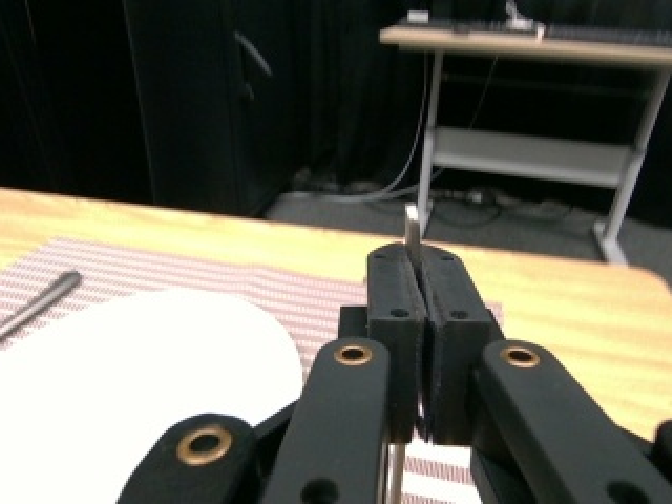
What depth does the camera see pixel [647, 112] at? Give it in feet.
4.7 ft.
What's the z-distance of pixel [225, 379] from the camera? Give it in feet.
1.0 ft.
From this vantage point, how far off is pixel [150, 332]? Give it in feet.
1.1 ft.
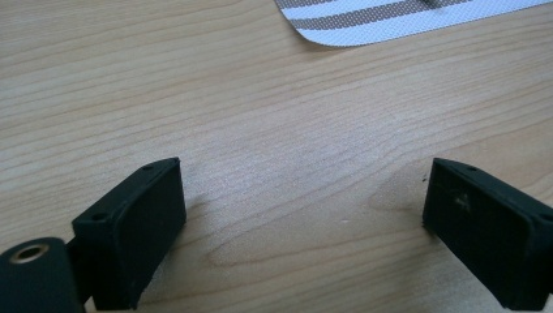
What depth does the camera see pixel [166, 93] at? Give it in feet.
0.4 ft.
What's the z-distance of pixel [150, 124] from the camera? Give it in feet.
0.4 ft.
From this vantage point, how far off is pixel [192, 286]? Give it in feet.
0.3 ft.
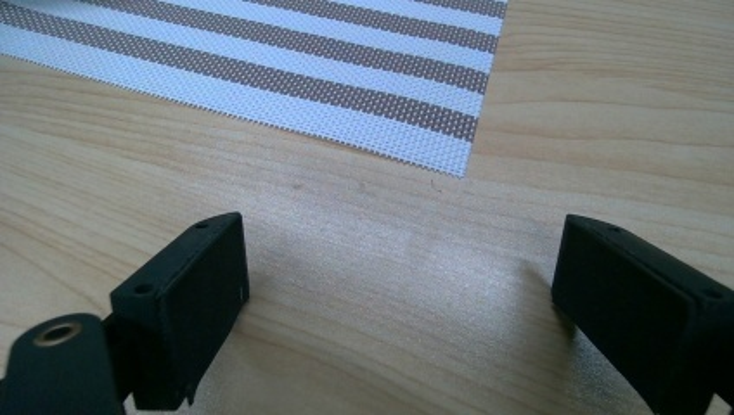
What depth does the camera see pixel [556, 95] at? Give it in feet.
0.4 ft.
What's the z-distance of pixel [111, 146] from the camera? Give it in feet.
0.4 ft.
From this vantage point, how far off is pixel [428, 153]? Give it in feet.
0.4 ft.
